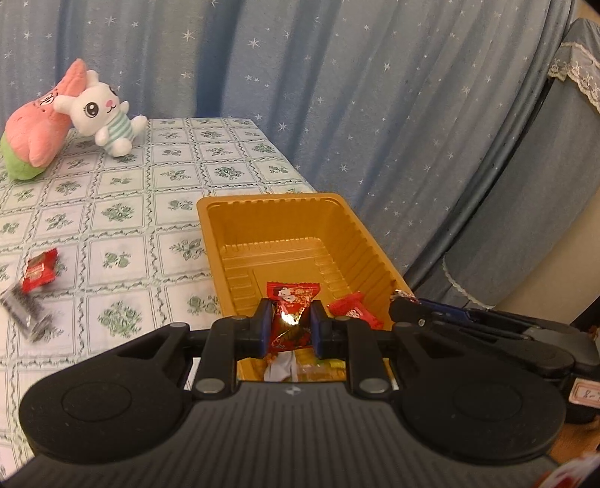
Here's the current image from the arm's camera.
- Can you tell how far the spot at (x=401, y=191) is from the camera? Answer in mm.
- 1135 millimetres
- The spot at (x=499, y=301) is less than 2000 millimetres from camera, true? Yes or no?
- Yes
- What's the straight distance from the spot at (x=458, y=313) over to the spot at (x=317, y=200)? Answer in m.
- 0.264 metres
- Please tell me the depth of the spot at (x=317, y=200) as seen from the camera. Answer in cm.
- 40.1 centimetres
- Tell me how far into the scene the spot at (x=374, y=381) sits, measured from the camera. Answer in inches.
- 2.4 inches
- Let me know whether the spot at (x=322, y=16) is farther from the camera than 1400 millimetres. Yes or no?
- No
